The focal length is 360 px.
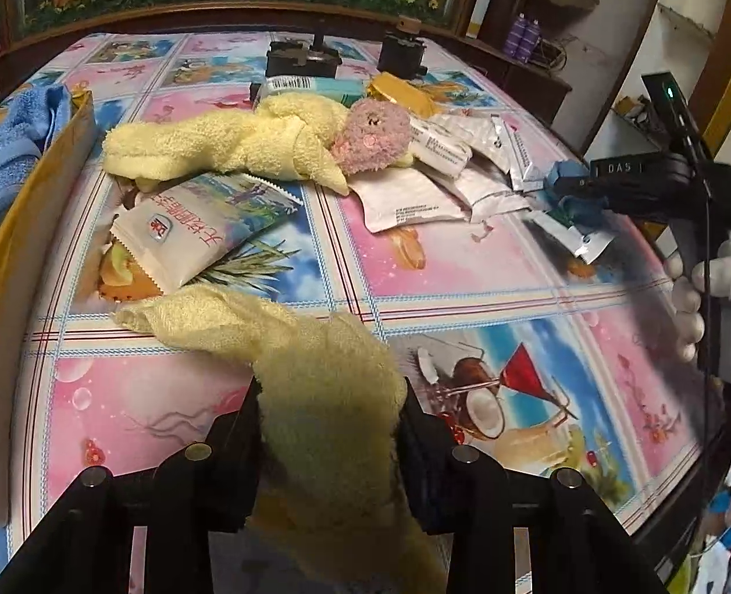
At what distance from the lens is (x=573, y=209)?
0.269 m

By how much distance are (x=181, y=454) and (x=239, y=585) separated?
0.060 meters

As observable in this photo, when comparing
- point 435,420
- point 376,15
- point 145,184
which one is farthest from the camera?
point 376,15

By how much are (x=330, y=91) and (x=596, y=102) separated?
1628 mm

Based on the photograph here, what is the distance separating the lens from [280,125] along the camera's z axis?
0.184 m

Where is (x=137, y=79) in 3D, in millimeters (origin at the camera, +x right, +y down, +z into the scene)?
(-255, -256, 295)

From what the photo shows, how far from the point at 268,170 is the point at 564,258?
0.222 meters

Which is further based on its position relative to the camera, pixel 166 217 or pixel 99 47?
pixel 99 47

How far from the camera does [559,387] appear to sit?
170 millimetres

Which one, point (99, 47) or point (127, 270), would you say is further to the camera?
point (99, 47)

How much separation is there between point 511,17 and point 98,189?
169.3 centimetres

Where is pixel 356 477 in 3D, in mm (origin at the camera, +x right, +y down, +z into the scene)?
(-2, 51, 92)

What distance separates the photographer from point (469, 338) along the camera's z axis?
17.5cm

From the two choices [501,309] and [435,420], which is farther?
[501,309]

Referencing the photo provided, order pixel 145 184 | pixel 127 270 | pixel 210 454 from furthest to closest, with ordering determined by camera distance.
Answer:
pixel 145 184, pixel 127 270, pixel 210 454

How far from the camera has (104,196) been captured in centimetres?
17.4

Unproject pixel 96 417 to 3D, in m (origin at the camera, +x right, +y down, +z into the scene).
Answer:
(-0.103, 0.047, 0.104)

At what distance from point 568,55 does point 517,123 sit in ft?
4.905

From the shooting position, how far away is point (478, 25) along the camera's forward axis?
49.15 inches

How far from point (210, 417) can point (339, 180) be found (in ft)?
0.488

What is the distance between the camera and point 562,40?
3.979ft

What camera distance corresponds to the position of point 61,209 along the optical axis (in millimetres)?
155

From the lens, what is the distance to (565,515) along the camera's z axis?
56 millimetres
